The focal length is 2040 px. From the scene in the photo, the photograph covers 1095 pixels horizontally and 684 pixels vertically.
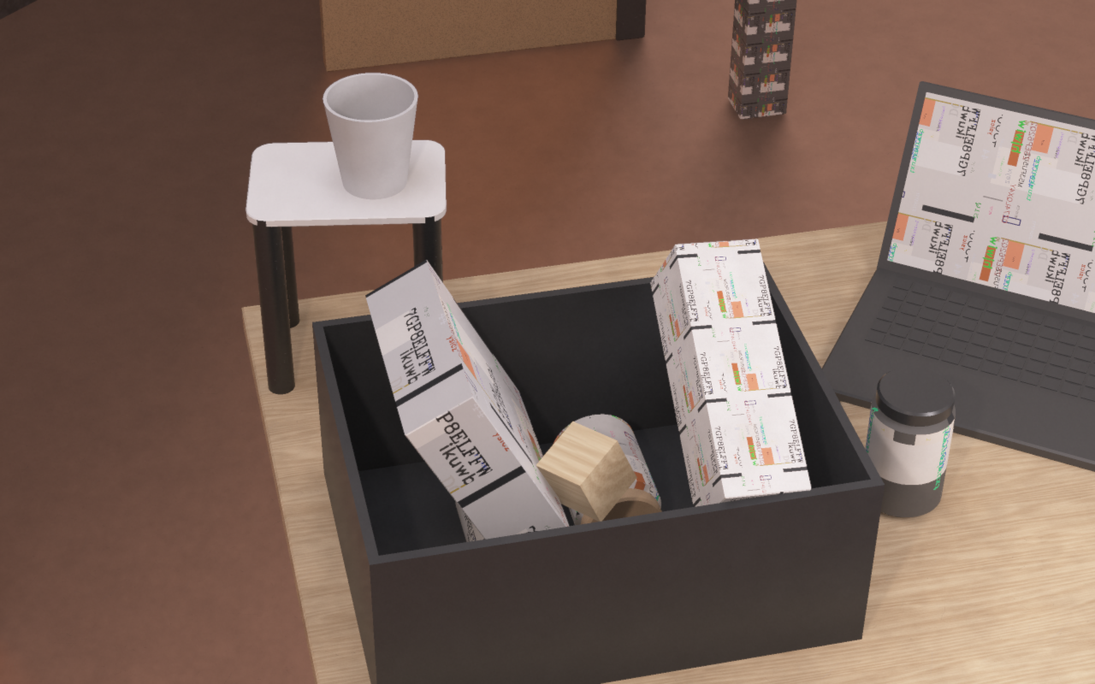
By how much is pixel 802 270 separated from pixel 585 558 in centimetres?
63.0

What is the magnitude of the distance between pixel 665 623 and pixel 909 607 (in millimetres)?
230

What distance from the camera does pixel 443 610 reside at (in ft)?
5.062

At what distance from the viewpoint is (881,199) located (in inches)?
150.29

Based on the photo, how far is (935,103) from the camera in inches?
79.37

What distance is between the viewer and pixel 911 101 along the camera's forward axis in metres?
4.096

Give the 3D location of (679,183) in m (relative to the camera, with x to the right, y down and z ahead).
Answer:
(0.249, -0.299, 3.855)

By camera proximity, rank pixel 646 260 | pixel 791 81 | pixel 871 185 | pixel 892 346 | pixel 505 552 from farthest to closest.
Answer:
pixel 791 81 → pixel 871 185 → pixel 646 260 → pixel 892 346 → pixel 505 552

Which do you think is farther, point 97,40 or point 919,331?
point 97,40

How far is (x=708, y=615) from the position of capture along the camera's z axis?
161.5 centimetres

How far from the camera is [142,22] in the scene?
14.180ft

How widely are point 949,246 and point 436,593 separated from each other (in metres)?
0.754

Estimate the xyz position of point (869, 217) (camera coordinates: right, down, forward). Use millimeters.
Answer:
(594, -229, 3770)

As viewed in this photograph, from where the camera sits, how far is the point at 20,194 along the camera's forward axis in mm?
3807

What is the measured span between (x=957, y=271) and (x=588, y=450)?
586mm

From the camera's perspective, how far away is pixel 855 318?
199.8 cm

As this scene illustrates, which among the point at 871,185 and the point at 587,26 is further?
the point at 587,26
